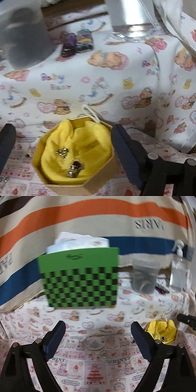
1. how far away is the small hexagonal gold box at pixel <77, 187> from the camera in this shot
Approximately 152mm.
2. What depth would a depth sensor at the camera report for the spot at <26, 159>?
It's roughly 238mm from the lens.
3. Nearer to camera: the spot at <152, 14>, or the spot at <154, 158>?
Pretty sure it's the spot at <154, 158>.
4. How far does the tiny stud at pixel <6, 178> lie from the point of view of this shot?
The depth is 204mm.
